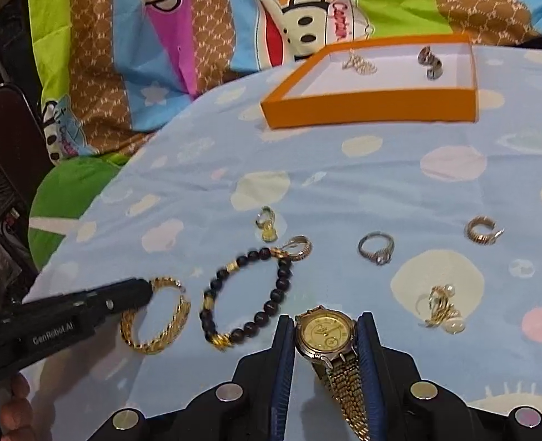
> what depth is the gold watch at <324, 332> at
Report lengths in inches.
4.6 inches
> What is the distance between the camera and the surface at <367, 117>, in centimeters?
29.1 centimeters
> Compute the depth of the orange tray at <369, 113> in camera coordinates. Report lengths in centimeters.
28.7 centimeters
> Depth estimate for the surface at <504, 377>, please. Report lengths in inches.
4.2 inches
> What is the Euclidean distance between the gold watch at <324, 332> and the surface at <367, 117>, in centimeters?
23.0 centimeters
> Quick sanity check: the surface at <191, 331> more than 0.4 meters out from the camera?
no
